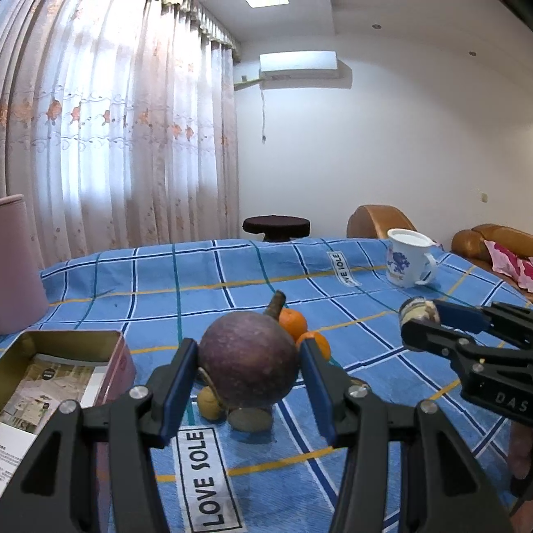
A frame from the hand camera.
Q: What displacement of the round purple mangosteen at x=248, y=361, in camera-frame left/right, up/down and forward/back, would make it coincide with the open tin at x=51, y=369? Answer in centimetres. Roughly is fine.
A: 23 cm to the left / 7 cm down / 11 cm forward.
Q: Is the round purple mangosteen too wide for the jaws at an opening of 1.8 cm? (Y/N)
A: Y.
